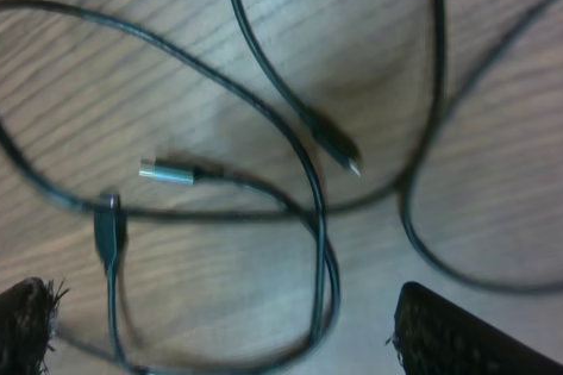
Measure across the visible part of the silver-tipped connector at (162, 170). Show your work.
Real size ~ 3.4 cm
Opposite edges: (139, 166), (196, 177)
Apparent size = sqrt((196 - 139)**2 + (177 - 166)**2) = 58 px
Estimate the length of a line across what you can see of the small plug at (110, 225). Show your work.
Real size ~ 4.9 cm
Opposite edges: (110, 194), (110, 272)
Apparent size = 272 - 194 = 78 px
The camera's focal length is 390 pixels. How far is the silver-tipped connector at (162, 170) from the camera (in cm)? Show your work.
Distance from the camera = focal length * real size / apparent size = 390 * 3.4 / 58 = 22.9 cm
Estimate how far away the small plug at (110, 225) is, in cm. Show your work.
Distance from the camera = focal length * real size / apparent size = 390 * 4.9 / 78 = 24.5 cm
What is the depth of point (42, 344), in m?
0.090
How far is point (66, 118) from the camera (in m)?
0.219
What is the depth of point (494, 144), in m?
0.183
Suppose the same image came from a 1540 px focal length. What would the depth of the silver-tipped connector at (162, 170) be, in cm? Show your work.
Distance from the camera = focal length * real size / apparent size = 1540 * 3.4 / 58 = 90.3 cm
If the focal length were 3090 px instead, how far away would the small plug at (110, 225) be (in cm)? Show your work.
Distance from the camera = focal length * real size / apparent size = 3090 * 4.9 / 78 = 194.1 cm
